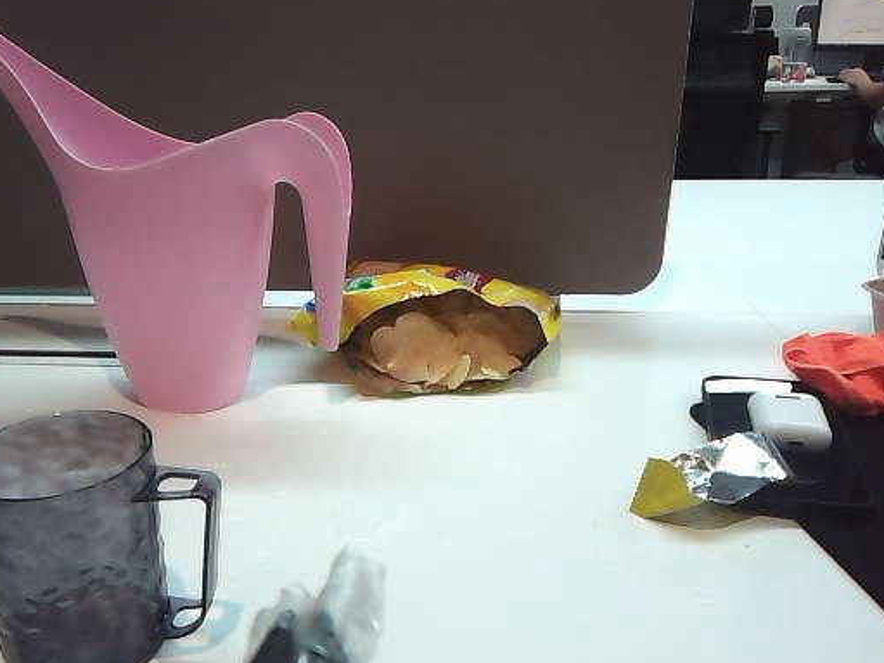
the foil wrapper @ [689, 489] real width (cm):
5
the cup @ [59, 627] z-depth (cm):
33
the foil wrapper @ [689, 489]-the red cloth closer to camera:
foil wrapper
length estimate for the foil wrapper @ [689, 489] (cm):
9
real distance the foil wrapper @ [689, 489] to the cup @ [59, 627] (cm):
32
